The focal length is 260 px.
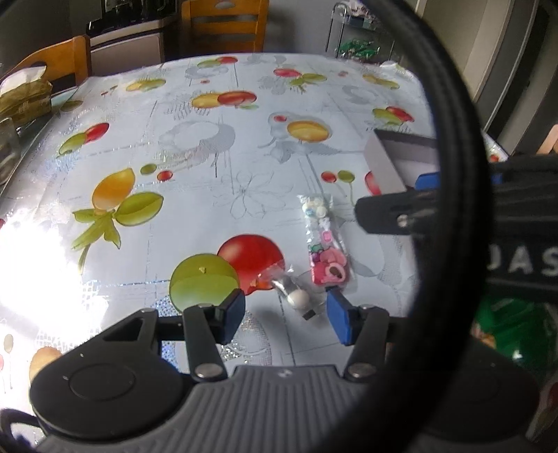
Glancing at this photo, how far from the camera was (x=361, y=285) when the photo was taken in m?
0.198

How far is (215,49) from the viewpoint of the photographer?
1.041m

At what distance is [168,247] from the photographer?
0.201 m

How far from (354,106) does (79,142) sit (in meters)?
0.445

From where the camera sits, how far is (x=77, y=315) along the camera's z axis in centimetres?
15.2

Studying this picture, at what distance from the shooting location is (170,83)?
1.305 ft

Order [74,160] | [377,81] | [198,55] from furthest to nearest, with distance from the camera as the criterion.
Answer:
[198,55] → [377,81] → [74,160]

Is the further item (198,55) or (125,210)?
(198,55)

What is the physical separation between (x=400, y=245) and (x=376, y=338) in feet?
0.558

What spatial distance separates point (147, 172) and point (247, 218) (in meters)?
0.132

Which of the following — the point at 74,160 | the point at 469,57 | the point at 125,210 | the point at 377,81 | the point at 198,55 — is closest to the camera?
the point at 125,210

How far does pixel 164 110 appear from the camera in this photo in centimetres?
33.3

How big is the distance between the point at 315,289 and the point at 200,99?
0.342 meters

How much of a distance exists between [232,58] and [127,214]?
47.5 centimetres

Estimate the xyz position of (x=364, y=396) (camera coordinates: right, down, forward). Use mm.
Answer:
(18, 36, 47)

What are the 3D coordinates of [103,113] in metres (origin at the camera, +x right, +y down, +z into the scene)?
(-0.312, -0.206, 0.330)

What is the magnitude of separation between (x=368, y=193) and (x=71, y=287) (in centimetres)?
30.3

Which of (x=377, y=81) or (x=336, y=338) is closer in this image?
(x=336, y=338)

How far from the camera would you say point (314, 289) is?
19.2 centimetres

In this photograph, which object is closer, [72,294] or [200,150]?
[72,294]

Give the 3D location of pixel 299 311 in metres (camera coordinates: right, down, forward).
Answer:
(0.011, 0.056, 0.181)

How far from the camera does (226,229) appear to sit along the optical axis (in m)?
0.218

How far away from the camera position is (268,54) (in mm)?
523
